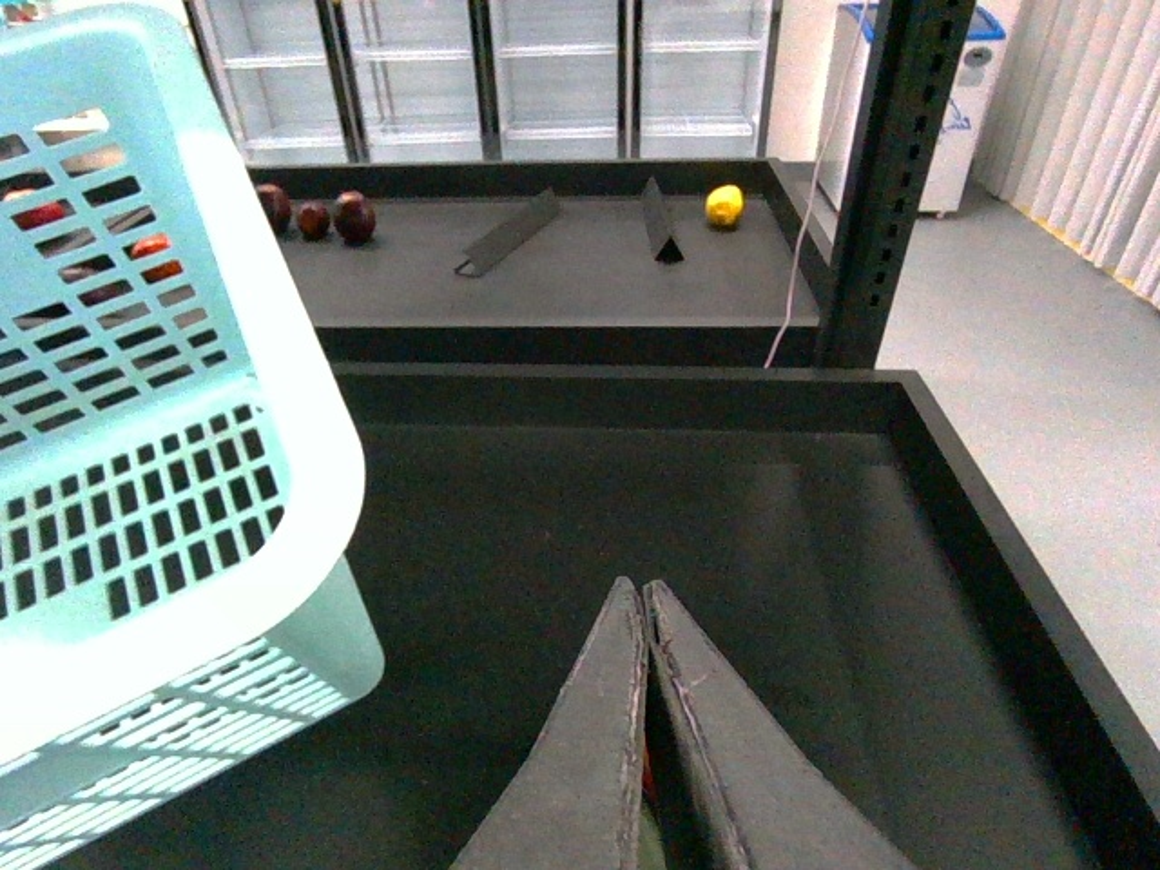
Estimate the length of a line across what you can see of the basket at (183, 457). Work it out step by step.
Actual size ≈ 27.0 cm
Opposite edges: (191, 51), (191, 785)
Apparent size = 785 - 51 = 734 px
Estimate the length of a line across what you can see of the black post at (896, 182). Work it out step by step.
Actual size ≈ 7.2 cm
Opposite edges: (850, 170), (922, 190)
Apparent size = sqrt((922 - 850)^2 + (190 - 170)^2) = 75 px
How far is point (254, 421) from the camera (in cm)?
38.5
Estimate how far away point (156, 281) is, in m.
0.35
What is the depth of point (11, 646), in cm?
34.1
